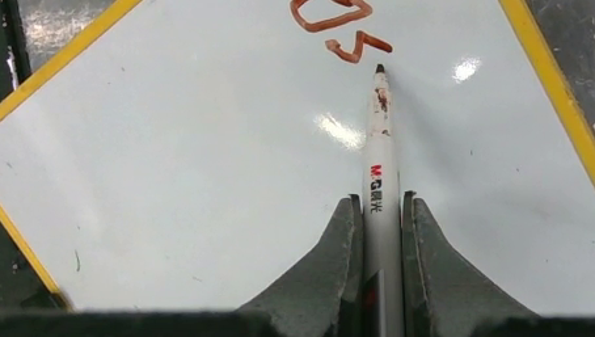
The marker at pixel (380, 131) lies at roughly 160 mm from the camera.
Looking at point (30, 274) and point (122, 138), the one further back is point (30, 274).
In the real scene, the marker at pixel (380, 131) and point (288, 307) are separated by 88 mm, point to point.
